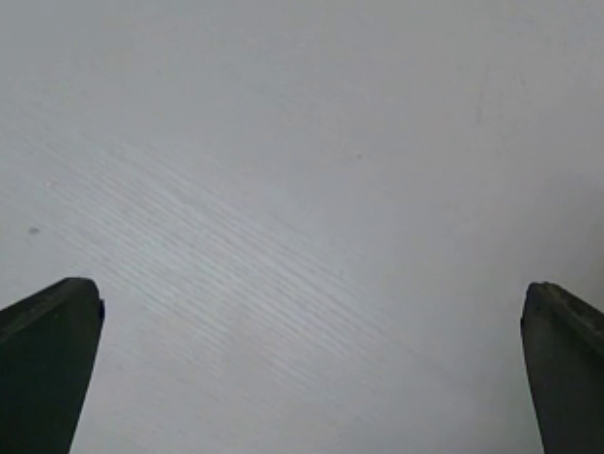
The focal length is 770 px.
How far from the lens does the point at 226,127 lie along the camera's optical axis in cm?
49.7

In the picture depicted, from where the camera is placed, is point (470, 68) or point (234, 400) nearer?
point (234, 400)

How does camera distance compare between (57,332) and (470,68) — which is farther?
(470,68)

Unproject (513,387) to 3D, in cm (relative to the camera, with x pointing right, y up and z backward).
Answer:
(14.6, -11.0, -52.1)

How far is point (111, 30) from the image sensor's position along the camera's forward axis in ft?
1.601

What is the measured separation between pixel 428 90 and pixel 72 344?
0.463 metres

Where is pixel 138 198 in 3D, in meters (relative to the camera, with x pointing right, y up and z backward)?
(-0.098, 0.017, -0.464)

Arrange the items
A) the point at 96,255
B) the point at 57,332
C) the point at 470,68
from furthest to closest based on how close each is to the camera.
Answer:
1. the point at 470,68
2. the point at 96,255
3. the point at 57,332

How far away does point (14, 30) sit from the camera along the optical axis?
0.465 meters

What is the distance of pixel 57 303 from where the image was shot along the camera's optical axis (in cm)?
13.1

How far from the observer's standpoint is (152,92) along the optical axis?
1.594ft

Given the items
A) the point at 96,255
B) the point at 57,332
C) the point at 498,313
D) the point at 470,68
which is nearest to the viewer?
the point at 57,332

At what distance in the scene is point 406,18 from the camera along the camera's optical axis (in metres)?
0.576

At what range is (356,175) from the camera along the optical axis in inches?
20.56

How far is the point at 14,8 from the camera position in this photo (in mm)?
469

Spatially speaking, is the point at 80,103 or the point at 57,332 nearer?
the point at 57,332

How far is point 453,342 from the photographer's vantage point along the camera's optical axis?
51.4cm

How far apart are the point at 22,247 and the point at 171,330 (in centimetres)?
9.6

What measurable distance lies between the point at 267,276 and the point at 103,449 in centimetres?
13.8

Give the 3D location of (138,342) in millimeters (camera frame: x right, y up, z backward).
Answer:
(-93, -66, -441)

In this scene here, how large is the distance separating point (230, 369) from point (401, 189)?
175 millimetres

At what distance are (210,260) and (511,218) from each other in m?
0.230

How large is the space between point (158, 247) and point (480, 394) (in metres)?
0.234
